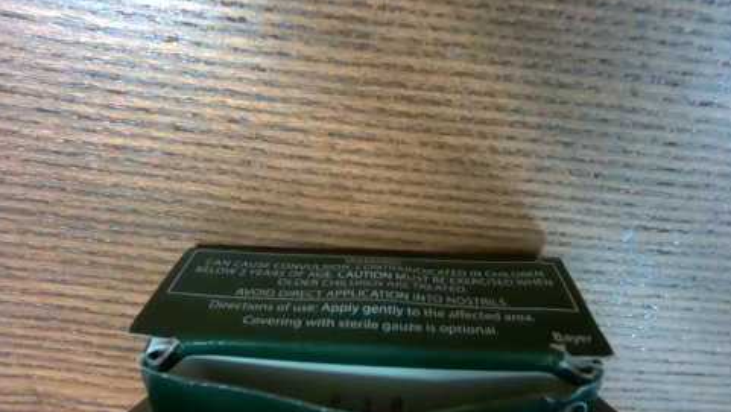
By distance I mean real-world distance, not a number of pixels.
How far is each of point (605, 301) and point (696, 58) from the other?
0.044 meters

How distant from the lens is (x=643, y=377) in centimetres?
9.9

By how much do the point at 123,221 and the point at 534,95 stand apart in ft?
0.225

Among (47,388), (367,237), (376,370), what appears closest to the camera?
(376,370)

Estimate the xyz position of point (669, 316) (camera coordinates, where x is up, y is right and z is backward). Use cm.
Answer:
(-2.1, 5.8, -9.1)

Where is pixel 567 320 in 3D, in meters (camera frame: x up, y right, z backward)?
(-0.016, 0.028, -0.067)

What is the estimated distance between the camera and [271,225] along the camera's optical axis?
8.3 centimetres

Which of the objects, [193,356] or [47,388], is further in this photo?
[47,388]

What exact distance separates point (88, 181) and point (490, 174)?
64 mm

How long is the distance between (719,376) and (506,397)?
67 mm

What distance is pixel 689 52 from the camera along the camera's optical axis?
0.067m

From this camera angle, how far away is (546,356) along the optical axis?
6.2 cm

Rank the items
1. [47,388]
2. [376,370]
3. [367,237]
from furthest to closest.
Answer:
[47,388]
[367,237]
[376,370]

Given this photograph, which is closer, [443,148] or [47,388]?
[443,148]

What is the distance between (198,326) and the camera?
0.065 meters

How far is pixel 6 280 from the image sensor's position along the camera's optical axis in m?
0.090

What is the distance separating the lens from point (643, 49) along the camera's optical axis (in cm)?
6.7

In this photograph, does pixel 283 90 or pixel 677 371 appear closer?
pixel 283 90

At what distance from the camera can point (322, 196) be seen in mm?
80

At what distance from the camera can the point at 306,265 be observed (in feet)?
0.255

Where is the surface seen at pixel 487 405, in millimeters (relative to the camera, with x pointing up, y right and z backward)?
(-25, 15, -61)

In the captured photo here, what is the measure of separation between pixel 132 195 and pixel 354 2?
4.7 centimetres

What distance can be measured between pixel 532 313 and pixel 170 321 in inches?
1.95
